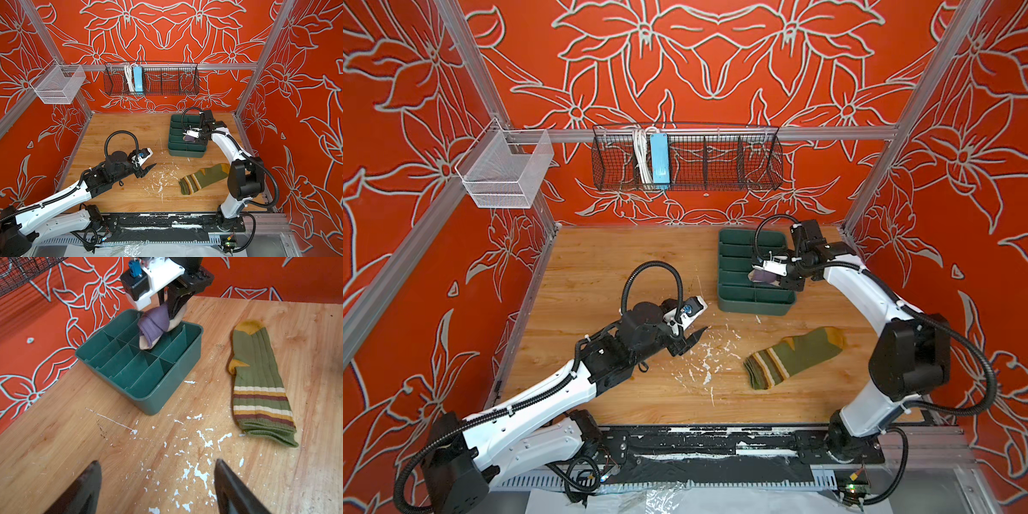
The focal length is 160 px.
Of the rolled purple sock at <152, 328> and point <239, 385>, the one sitting further away is point <239, 385>.
In this image, the depth of point <103, 446> is roughly 34.5 centimeters.
Point <12, 439> sits 39.9 centimeters from the camera.
